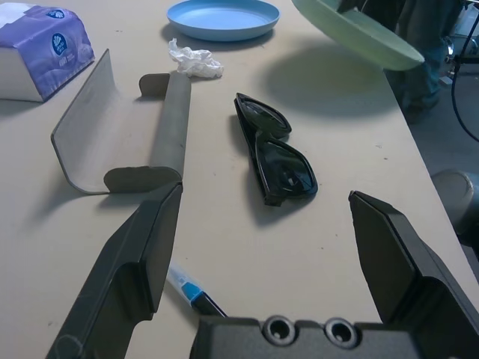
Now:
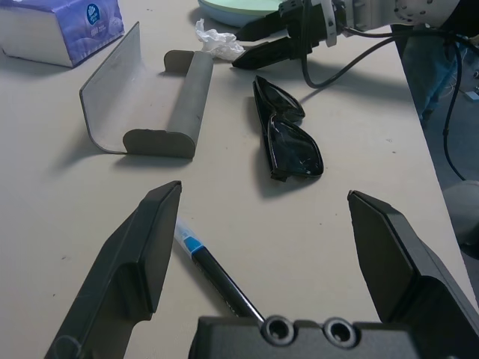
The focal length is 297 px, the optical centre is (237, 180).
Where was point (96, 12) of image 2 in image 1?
[63, 41]
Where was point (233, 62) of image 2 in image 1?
[211, 79]
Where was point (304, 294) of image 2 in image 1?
hidden
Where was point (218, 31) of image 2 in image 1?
[192, 49]
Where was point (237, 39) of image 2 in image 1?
[212, 55]
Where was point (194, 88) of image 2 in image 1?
[173, 114]
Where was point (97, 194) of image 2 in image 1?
[82, 243]
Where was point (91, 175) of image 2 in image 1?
[73, 222]
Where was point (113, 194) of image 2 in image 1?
[99, 241]
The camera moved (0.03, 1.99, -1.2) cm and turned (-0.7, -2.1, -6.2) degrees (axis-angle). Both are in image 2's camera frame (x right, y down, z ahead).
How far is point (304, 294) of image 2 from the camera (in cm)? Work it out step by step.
In image 1: hidden, so can't triangulate
Estimated depth ≈ 18.2 cm
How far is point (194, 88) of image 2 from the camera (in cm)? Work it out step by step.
In image 1: (173, 114)
Lens distortion: small
With the camera's turn undone = (173, 114) rotated by (0.7, 2.1, 6.2) degrees = (192, 105)
Parallax in y = 105 - 88 = 17 px
Pixels from centre = 105 - 180 = -75 px
Depth = (focal length × move down - pixels from centre × move ahead) / parallax = (297 × 1.99 - (-75) × (-1.2)) / 17 = (591.03 - 90) / 17 = 501.03 / 17 = 29.5 cm
